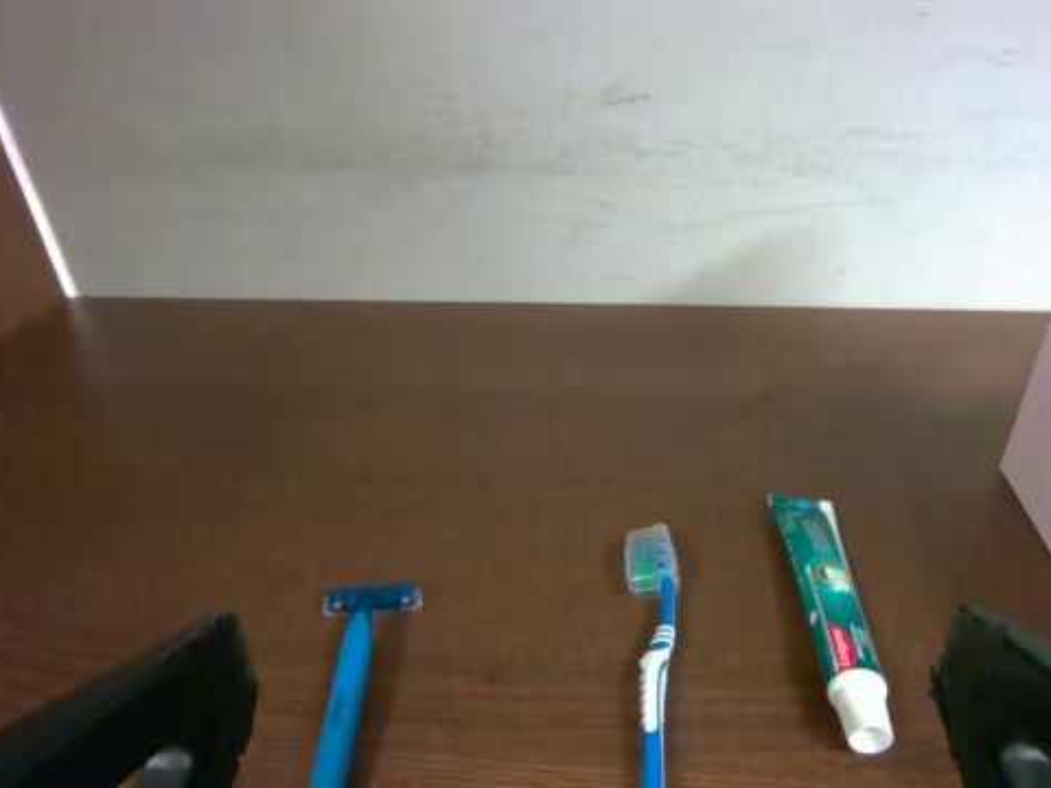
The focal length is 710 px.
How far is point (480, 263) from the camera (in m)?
0.625
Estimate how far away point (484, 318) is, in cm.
61.0
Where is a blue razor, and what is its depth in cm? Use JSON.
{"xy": [355, 670], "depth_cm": 28.5}
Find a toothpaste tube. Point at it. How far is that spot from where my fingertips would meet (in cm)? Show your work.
Where the fingertips would meet: at (596, 647), depth ≈ 9.5 cm
Toothpaste tube: at (826, 613), depth ≈ 29.8 cm
Forward = object depth - fingertip depth = 29.8 - 9.5 = 20.3 cm
Right of the fingertips ≈ 9.5 cm
Down from the fingertips ≈ 5.8 cm
Straight-line distance = sqrt(forward^2 + right^2 + down^2) = sqrt(20.3^2 + 9.5^2 + 5.8^2) = 23.2 cm
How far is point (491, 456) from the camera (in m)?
0.434
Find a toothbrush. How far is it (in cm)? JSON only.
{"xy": [660, 646], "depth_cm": 29.5}
